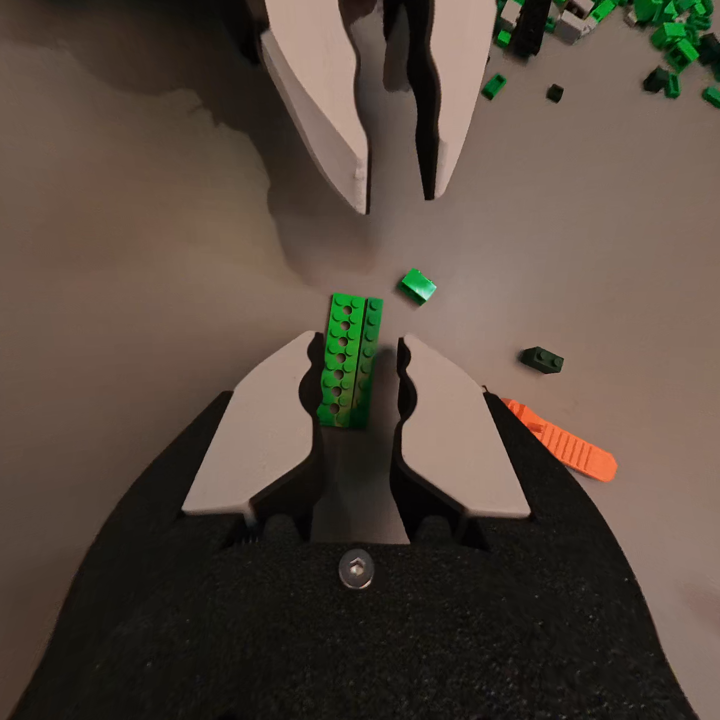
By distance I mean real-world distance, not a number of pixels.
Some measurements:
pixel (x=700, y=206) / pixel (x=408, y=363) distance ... 24.7 centimetres
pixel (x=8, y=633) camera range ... 11.4 centimetres
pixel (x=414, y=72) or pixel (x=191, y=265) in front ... pixel (x=414, y=72)
